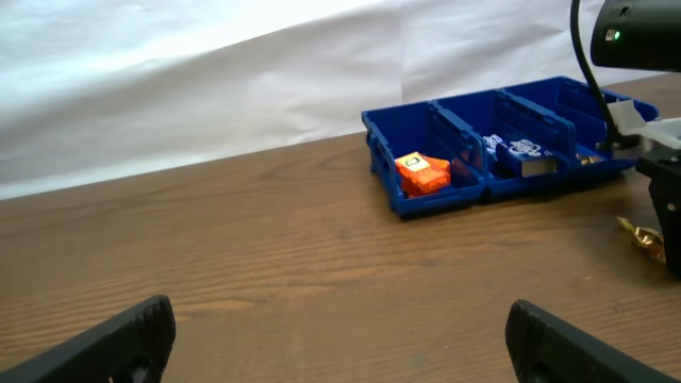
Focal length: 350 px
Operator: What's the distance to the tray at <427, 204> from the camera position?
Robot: 378 millimetres
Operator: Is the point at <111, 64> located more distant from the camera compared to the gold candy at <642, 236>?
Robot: Yes
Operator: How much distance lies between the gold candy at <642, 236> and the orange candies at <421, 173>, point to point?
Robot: 209 millimetres
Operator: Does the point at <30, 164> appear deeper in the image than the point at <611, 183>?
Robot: Yes
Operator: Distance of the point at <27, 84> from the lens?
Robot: 523 millimetres
